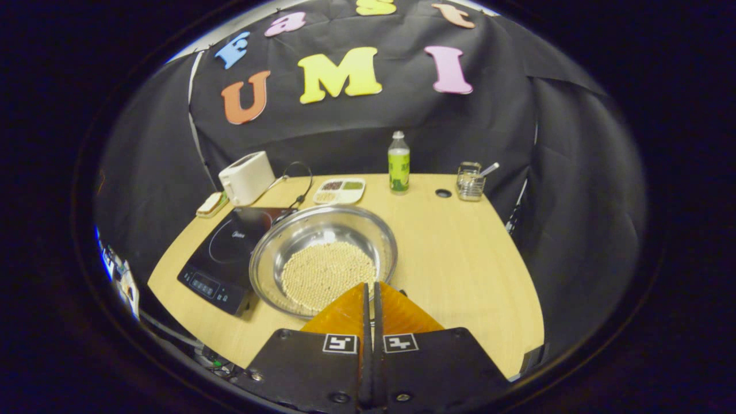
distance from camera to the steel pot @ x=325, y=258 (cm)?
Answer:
35.5 centimeters
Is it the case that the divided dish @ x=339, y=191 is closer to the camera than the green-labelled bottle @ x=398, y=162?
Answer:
nope
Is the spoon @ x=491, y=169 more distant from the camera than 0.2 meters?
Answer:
yep
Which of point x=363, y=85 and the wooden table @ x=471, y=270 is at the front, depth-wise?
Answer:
the wooden table @ x=471, y=270
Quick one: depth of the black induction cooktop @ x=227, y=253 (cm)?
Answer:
35.4 centimeters
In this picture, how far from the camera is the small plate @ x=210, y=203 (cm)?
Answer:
59.9 centimeters
